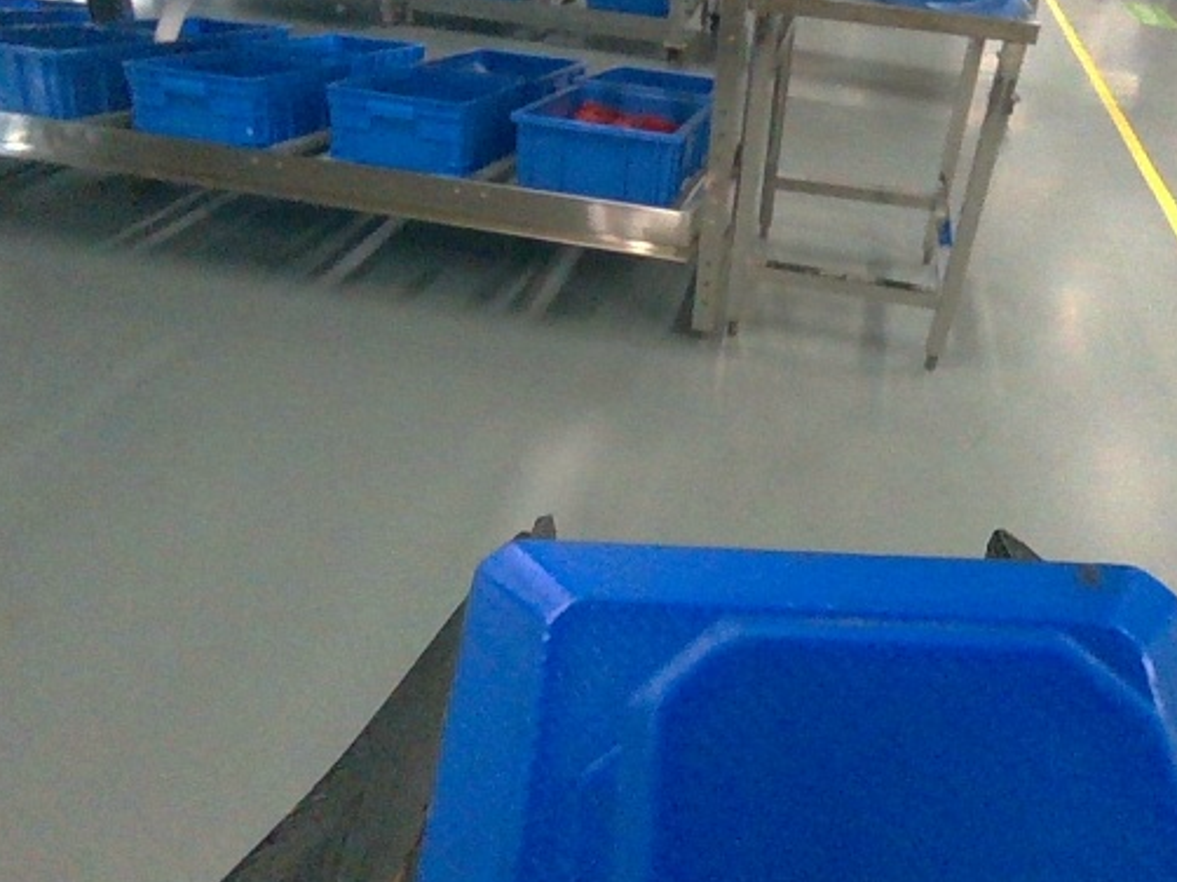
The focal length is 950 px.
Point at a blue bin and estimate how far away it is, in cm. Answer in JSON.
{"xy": [580, 158], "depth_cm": 194.8}
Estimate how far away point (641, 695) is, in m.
0.061
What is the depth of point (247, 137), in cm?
204.4
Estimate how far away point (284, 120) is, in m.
2.124
